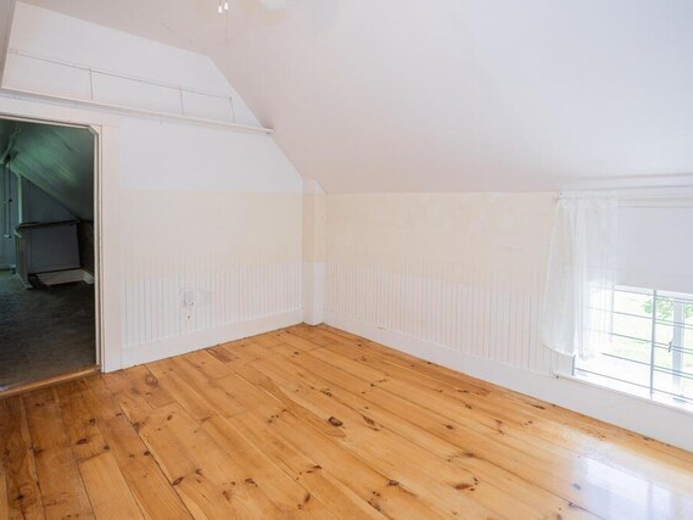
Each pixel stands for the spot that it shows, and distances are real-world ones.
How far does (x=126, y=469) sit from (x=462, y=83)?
2623mm

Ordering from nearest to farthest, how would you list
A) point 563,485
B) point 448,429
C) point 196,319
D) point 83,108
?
1. point 563,485
2. point 448,429
3. point 83,108
4. point 196,319

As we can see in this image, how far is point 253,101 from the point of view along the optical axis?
3.64 meters

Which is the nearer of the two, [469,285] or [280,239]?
[469,285]

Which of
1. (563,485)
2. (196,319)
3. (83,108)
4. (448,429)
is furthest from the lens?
(196,319)

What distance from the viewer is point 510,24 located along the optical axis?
74.2 inches

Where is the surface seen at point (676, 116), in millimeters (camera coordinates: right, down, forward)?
(1465, -638, 1872)

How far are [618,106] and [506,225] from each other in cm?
109

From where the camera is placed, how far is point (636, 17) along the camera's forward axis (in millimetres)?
1605

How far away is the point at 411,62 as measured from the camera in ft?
7.71

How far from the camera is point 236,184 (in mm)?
3747

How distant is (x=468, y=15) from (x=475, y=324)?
205 centimetres

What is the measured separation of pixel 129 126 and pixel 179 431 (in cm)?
218

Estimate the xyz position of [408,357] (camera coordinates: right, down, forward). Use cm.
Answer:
(53, 83, 355)

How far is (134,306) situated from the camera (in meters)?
3.22

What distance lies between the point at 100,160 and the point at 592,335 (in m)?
3.47

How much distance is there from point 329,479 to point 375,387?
1.02m

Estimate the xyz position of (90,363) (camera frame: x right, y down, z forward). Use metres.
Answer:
(-1.96, 0.79, 3.20)

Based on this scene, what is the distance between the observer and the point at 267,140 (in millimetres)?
3916

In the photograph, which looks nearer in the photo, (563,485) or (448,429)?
(563,485)

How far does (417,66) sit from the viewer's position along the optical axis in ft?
7.71

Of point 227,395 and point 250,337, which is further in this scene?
point 250,337

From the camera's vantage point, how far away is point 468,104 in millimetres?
2414
